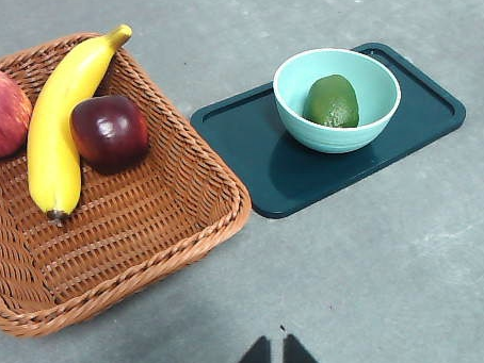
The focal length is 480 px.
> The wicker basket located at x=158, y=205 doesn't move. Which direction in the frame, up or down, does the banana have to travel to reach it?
down
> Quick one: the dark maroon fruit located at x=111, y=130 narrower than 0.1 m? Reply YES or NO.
YES
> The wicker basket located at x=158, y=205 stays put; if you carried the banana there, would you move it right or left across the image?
right
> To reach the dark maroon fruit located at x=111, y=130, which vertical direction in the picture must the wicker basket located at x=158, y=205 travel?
up
